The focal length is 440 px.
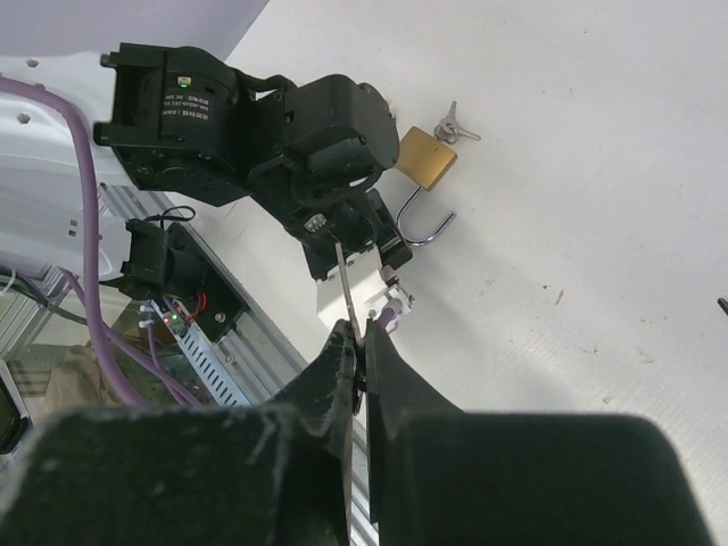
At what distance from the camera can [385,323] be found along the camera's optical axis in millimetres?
319

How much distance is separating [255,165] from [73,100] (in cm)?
10.0

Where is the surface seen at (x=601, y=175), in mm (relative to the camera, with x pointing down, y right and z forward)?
(-97, 228, 426)

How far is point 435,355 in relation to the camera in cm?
45.7

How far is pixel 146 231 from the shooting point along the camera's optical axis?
1.672 feet

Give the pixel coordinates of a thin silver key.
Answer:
[345, 284]

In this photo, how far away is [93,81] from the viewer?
240mm

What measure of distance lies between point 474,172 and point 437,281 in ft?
0.414

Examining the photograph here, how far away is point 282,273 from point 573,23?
433 millimetres

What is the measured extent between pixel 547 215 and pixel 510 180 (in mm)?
55

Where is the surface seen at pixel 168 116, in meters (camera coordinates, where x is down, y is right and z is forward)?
(-0.086, -0.107, 0.238)

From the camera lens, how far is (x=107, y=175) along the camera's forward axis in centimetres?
26.4

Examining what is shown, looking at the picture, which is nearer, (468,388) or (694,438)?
(694,438)

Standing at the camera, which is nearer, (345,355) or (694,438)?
(345,355)

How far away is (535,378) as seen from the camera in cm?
41.2

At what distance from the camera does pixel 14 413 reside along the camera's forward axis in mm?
711

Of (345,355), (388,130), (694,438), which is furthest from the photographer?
(694,438)

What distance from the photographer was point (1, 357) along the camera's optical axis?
0.776 m
